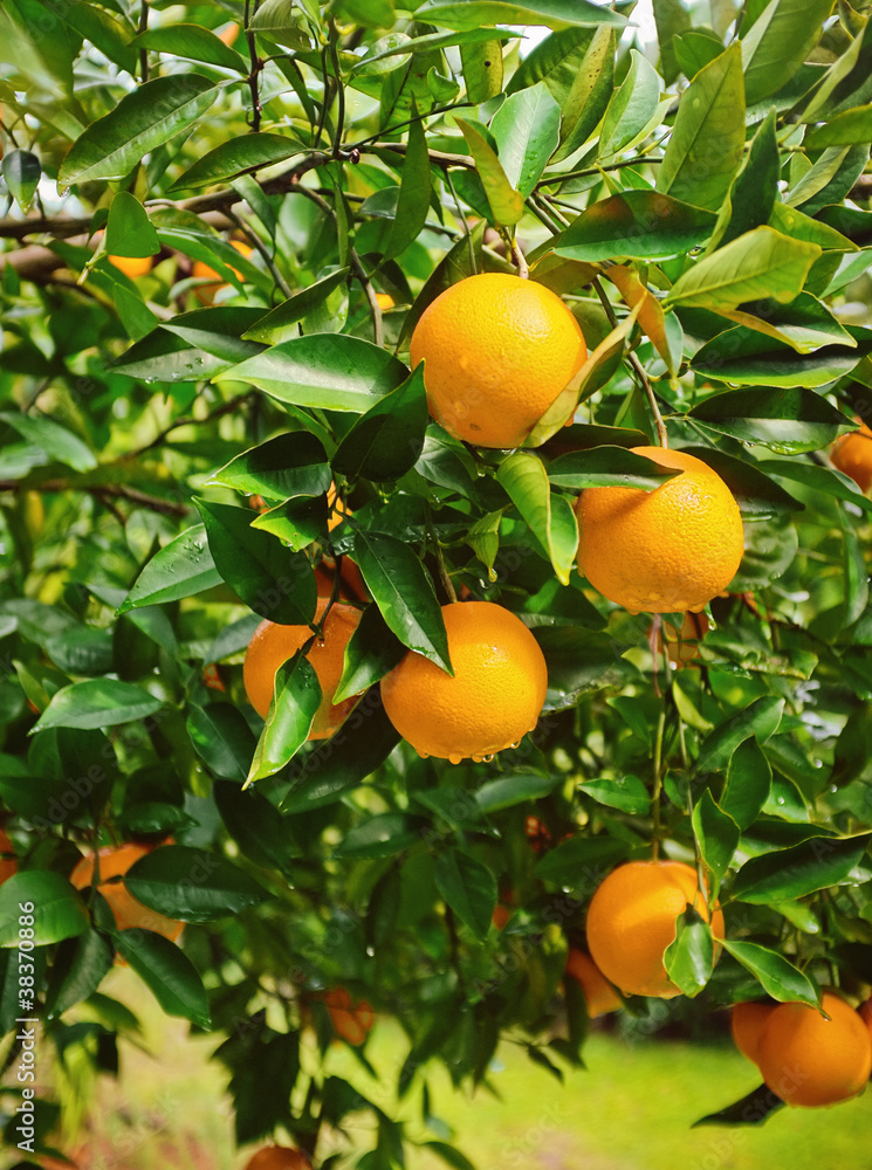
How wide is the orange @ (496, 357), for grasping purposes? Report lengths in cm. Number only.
7.4

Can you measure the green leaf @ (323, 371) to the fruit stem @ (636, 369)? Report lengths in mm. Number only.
152

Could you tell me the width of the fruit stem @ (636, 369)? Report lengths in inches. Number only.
0.2

